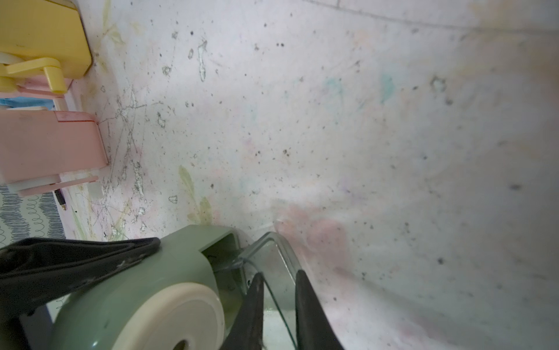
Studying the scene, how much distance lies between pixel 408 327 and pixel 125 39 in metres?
0.267

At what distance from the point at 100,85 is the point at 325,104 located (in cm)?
25.4

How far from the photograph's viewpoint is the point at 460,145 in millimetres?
68

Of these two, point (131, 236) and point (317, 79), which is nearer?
point (317, 79)

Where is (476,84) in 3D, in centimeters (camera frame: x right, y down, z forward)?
(6.4, -2.6, 6.3)

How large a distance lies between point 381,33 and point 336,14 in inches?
0.80

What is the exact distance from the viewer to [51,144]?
20.0cm

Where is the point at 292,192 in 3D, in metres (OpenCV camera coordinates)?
(0.008, 0.011, 0.107)

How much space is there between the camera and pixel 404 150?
77 millimetres

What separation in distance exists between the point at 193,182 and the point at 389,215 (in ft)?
0.439

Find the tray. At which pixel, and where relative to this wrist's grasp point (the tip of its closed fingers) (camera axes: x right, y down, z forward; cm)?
[271, 252], offset (-0.4, -0.4, 2.6)

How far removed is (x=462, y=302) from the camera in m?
0.076

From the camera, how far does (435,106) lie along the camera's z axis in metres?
0.069

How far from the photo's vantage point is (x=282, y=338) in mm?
133

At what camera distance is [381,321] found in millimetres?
94

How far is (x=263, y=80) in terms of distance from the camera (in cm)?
10.4

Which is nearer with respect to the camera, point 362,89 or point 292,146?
point 362,89

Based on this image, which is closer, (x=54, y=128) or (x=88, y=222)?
(x=54, y=128)
